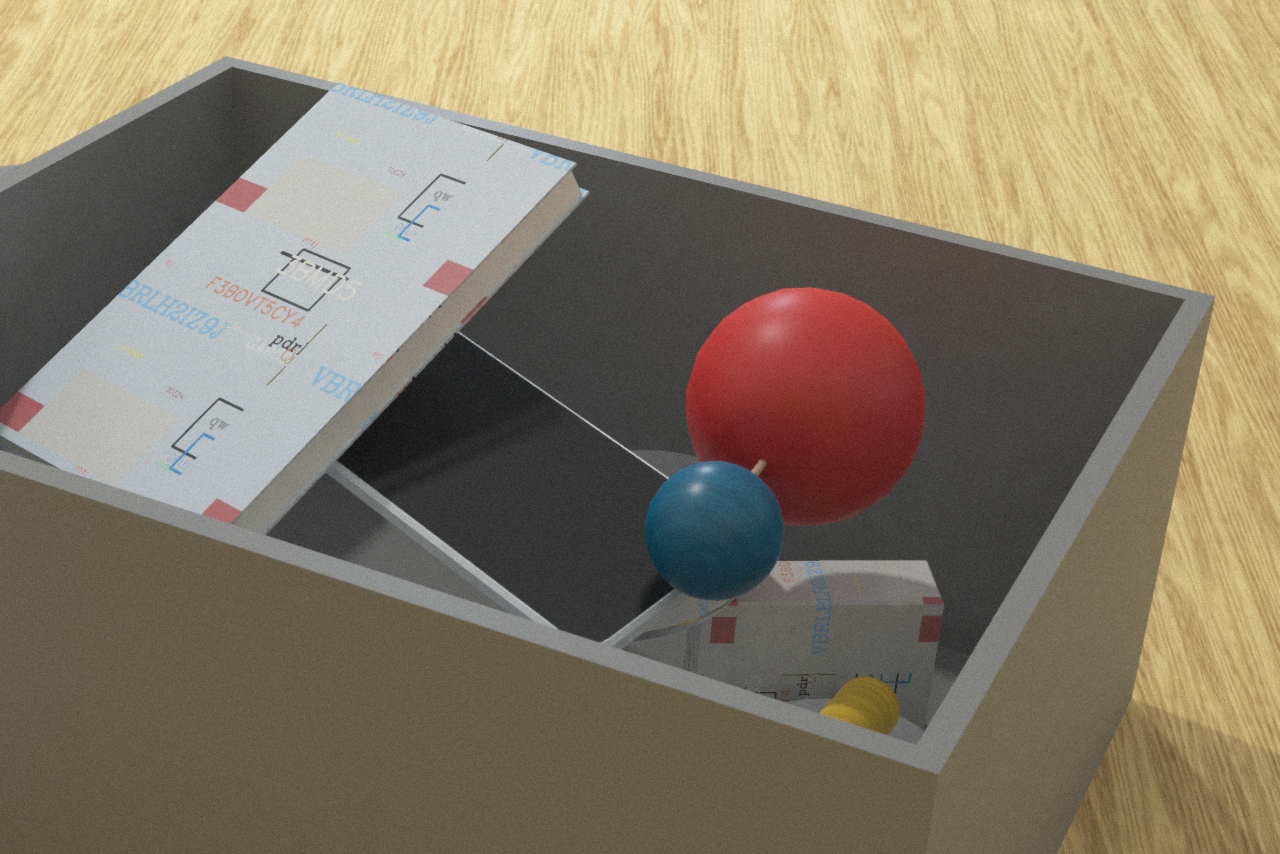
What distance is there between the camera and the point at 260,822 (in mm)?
668

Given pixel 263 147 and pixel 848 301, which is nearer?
pixel 848 301

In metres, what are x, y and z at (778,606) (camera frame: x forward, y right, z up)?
(0.795, 0.047, -0.061)

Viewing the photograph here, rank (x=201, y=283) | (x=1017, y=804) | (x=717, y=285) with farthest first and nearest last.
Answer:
(x=717, y=285) > (x=201, y=283) > (x=1017, y=804)

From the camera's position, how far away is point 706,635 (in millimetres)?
798

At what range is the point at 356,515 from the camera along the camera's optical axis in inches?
37.53

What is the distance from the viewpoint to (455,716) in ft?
2.024

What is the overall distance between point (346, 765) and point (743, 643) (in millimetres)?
197

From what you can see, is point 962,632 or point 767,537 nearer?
point 767,537

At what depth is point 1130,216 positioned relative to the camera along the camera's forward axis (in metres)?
1.274

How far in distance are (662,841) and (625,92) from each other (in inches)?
32.98

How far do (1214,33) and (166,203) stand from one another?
869 millimetres

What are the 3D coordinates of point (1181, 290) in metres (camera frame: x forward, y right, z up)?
(0.800, 0.186, 0.047)

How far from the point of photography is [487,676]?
60.6cm

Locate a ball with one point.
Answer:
(714,530)

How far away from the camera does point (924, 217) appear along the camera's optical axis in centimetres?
125.5

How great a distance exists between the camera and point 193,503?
73.3 cm

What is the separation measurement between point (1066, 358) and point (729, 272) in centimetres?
12.9
